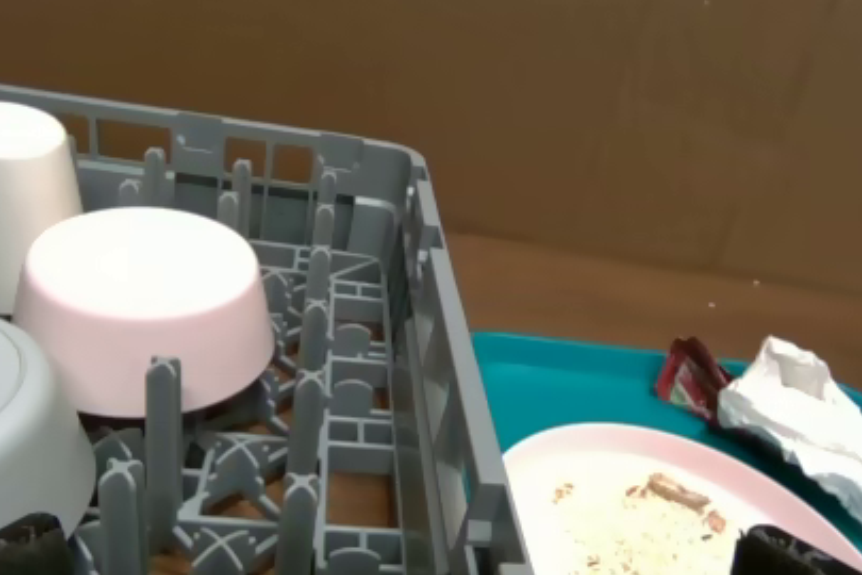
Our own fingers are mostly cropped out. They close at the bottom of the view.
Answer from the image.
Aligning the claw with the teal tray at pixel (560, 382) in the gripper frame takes 0.100 meters to the right and 0.164 meters down.
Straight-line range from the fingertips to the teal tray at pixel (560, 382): 0.361 meters.
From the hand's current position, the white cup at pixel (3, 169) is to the left.
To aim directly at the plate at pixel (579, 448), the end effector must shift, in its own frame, down.
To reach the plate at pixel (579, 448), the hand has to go right.
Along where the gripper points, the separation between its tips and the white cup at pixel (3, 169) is 0.236 meters.
